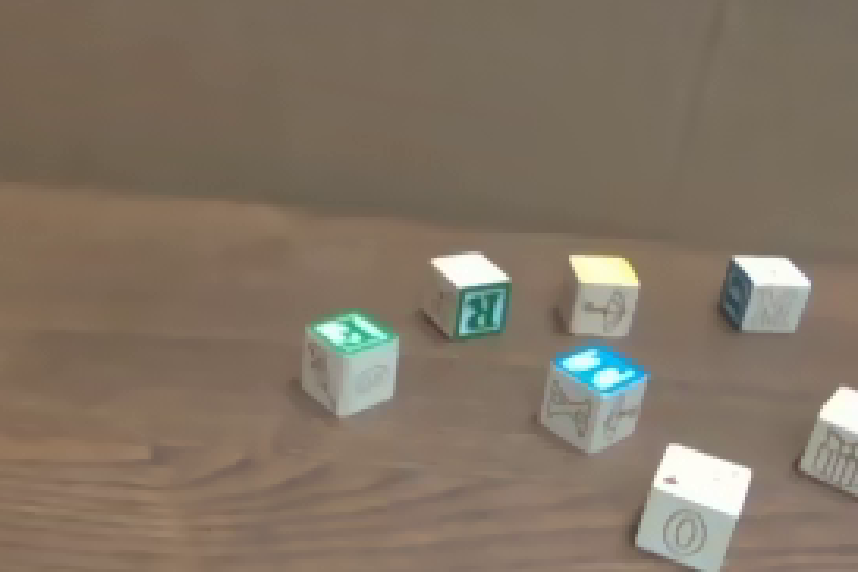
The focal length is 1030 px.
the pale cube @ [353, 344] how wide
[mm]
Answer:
It's about 39 mm across.
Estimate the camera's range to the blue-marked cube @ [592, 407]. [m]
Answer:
The camera is 0.411 m from the blue-marked cube @ [592, 407].
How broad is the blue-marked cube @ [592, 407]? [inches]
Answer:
roughly 1.6 in
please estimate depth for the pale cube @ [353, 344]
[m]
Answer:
About 0.424 m from the camera.
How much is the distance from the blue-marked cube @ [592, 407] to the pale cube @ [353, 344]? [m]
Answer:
Around 0.100 m, point to point.
